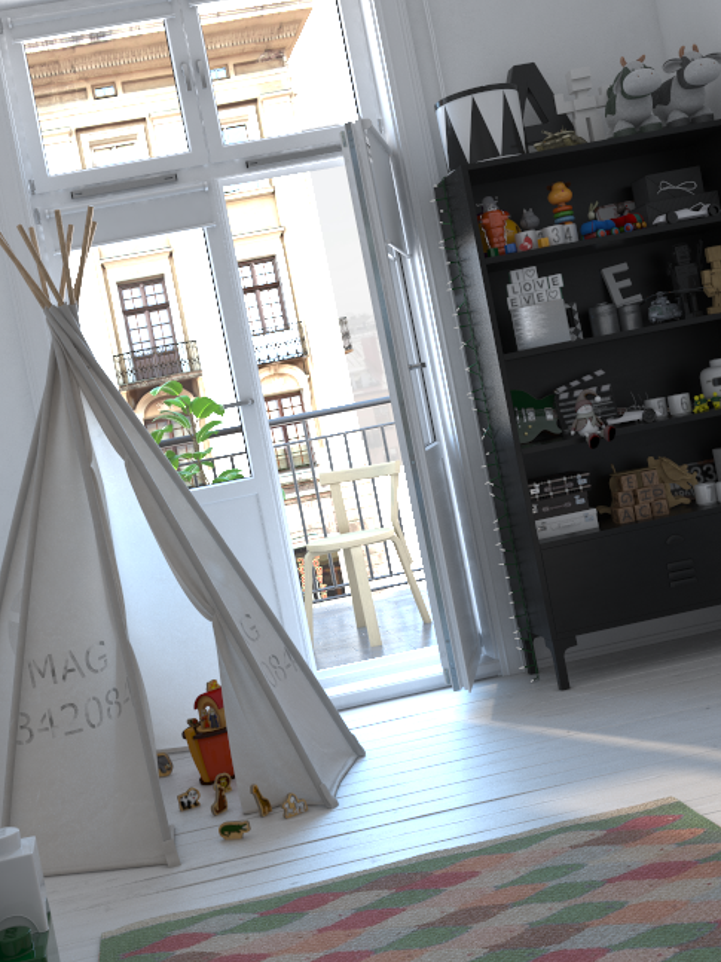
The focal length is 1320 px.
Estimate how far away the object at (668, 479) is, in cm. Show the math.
Endpoints: (610, 479), (693, 498)
Physical size ~ 28.5 cm
Size in pixels = sqrt((693 - 610)**2 + (498 - 479)**2) = 85 px
Depth = focal length * physical size / size in pixels = 1320 * 28.5 / 85 = 442.6 cm
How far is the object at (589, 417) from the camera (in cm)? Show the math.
Endpoints: (579, 391), (610, 440)
Physical size ~ 18.3 cm
Size in pixels = sqrt((610 - 579)**2 + (440 - 391)**2) = 58 px
Depth = focal length * physical size / size in pixels = 1320 * 18.3 / 58 = 416.5 cm
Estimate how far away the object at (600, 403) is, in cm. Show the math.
Endpoints: (555, 409), (612, 391)
Physical size ~ 19.9 cm
Size in pixels = sqrt((612 - 555)**2 + (409 - 391)**2) = 60 px
Depth = focal length * physical size / size in pixels = 1320 * 19.9 / 60 = 437.8 cm
